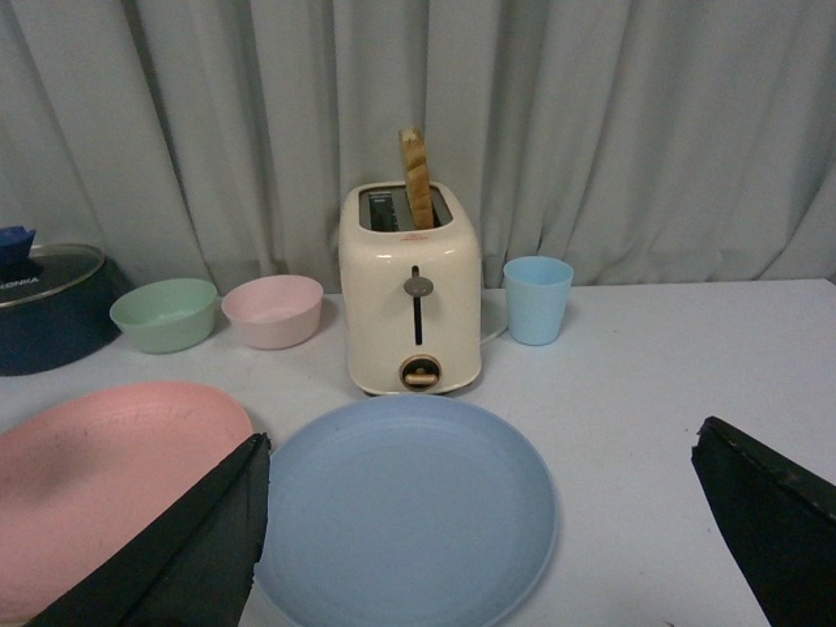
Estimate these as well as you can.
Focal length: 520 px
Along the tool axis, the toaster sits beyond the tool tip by 31 centimeters.
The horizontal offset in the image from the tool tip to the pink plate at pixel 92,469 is 28 centimeters to the left.
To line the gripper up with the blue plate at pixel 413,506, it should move 1 centimeter to the left and 25 centimeters down.
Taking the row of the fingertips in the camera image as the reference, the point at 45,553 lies below it.
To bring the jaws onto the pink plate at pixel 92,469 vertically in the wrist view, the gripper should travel 26 centimeters down.
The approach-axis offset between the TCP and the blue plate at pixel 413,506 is 20 centimeters.
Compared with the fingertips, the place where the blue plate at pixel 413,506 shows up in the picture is lower.
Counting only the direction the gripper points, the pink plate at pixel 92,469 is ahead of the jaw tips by 24 centimeters.
